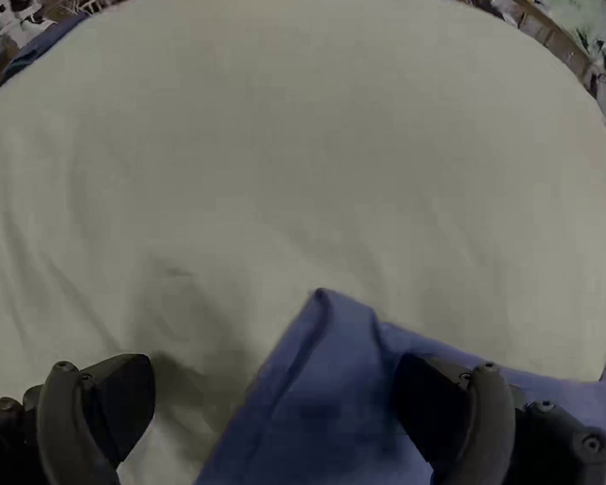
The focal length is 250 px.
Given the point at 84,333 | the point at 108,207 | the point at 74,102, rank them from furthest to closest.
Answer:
the point at 74,102 > the point at 108,207 > the point at 84,333

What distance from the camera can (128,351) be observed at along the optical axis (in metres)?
0.08

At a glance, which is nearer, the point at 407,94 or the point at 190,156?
the point at 190,156

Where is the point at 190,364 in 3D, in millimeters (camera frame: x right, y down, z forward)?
(-42, 48, 81)

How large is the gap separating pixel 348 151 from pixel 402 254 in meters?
0.06

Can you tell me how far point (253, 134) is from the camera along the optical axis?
4.48 inches

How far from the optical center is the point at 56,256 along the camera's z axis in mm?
82

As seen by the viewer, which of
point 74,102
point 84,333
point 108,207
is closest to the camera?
point 84,333

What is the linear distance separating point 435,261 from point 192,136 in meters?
0.13

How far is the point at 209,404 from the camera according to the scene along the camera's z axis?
0.259ft

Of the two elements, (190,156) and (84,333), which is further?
(190,156)

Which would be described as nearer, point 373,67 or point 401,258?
point 401,258

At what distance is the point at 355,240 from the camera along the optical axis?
0.327 ft

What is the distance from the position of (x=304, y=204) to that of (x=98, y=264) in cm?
9.8

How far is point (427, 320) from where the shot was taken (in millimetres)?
93

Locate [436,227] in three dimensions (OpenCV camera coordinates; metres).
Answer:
(0.063, -0.007, 0.105)

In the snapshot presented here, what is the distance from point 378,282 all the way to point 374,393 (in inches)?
1.76

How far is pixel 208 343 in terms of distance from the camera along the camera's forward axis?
84 mm

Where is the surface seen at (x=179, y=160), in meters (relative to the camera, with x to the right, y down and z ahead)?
(-0.060, -0.041, 0.106)

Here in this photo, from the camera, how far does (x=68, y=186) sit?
9.5 cm

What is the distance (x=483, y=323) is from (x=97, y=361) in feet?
0.57

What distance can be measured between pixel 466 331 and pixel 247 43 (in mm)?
231

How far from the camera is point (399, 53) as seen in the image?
15.7cm
